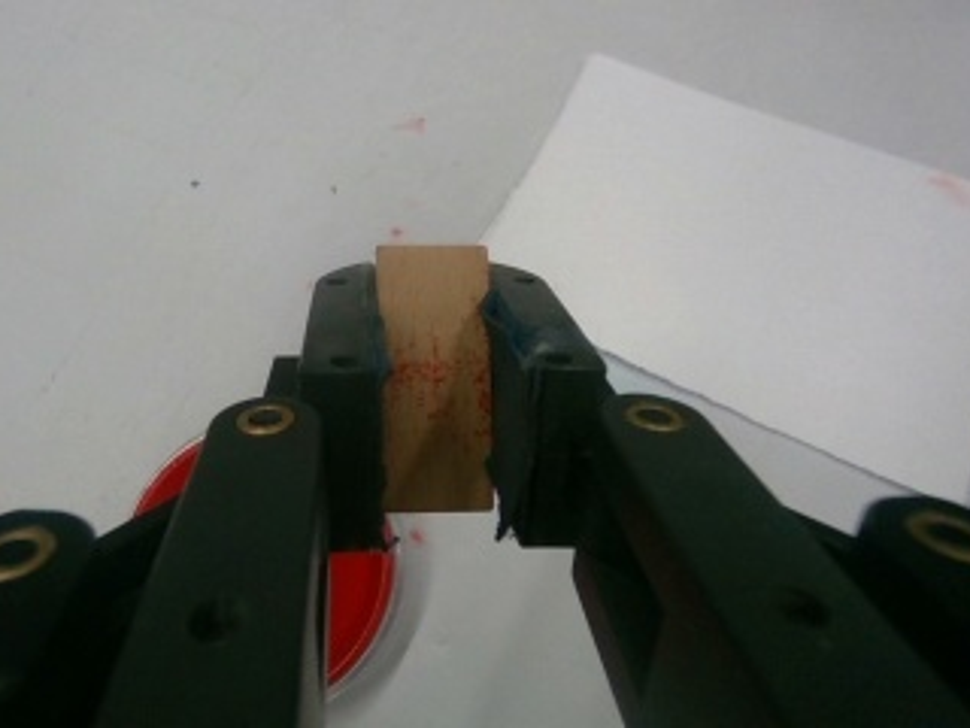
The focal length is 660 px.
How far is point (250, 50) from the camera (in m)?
0.25
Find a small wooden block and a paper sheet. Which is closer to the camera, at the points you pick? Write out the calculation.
Small wooden block: at (431, 277), depth: about 10.2 cm
Paper sheet: at (786, 265), depth: about 20.4 cm
Depths: 10.2 < 20.4
Closer: small wooden block
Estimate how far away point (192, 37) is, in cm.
25.7
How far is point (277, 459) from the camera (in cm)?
7.1
